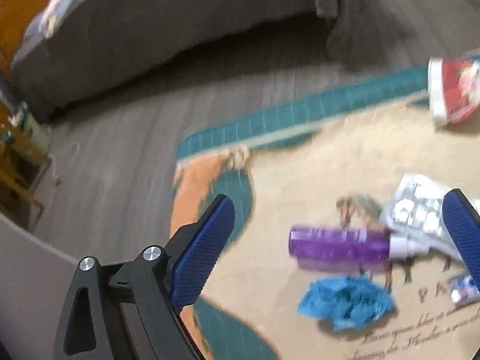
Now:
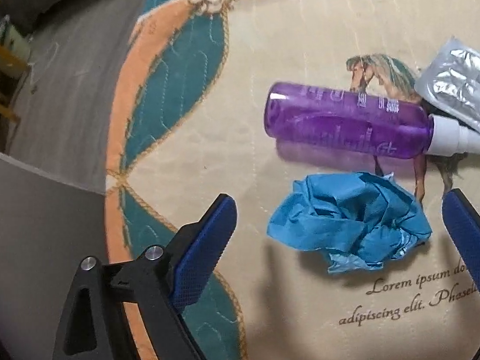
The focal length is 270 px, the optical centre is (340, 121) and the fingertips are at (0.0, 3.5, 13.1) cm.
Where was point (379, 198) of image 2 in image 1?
[358, 289]
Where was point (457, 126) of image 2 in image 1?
[406, 241]
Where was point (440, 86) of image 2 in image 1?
[397, 214]
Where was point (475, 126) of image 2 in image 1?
[420, 237]
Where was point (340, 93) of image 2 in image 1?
[331, 231]
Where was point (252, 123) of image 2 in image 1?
[279, 248]
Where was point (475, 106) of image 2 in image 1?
[419, 224]
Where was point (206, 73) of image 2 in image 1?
[242, 215]
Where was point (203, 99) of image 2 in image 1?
[243, 233]
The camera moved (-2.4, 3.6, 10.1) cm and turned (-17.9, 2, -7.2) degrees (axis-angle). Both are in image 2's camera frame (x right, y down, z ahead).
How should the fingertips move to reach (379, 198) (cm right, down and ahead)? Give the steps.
In image 1: (358, 289)
Lens distortion: noticeable, but triangulation still works here
With the camera's turn undone = (358, 289) rotated by (17.9, -2, 7.2) degrees = (333, 189)
Disparity in x = 333 - 379 = -46 px
Pixels from centre = 333 - 340 = -7 px
Depth = (focal length · move right - pixels from centre · move ahead) / disparity = (270 · (-2.4) - (-7) · 10.1) / (-46) = (-648 - (-70.7)) / (-46) = -577.3 / (-46) = 12.5 cm
Right of the camera ≈ 1.9 cm
Down from the camera ≈ 3.7 cm
Offset = (right, down, depth) - fingertips = (1.9, 3.7, 12.5) - (0.0, 3.5, 13.1) = (1.9, 0.2, -0.6) cm
Would closing now pinch that exact spot? yes
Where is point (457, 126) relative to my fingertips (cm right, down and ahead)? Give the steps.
In image 1: (406, 241)
Lens distortion: noticeable, but triangulation still works here
With the camera's turn undone = (406, 241) rotated by (17.9, -2, 7.2) degrees = (382, 155)
Disparity in x = 382 - 457 = -75 px
Pixels from centre = 382 - 340 = 42 px
Depth = (focal length · move right - pixels from centre · move ahead) / disparity = (270 · (-2.4) - 42 · 10.1) / (-75) = (-648 - 424.2) / (-75) = -1072.2 / (-75) = 14.3 cm
Right of the camera ≈ 6.7 cm
Down from the camera ≈ 0.3 cm
Offset = (right, down, depth) - fingertips = (6.7, 0.3, 14.3) - (0.0, 3.5, 13.1) = (6.7, -3.2, 1.2) cm
Would closing now pinch that exact spot? no
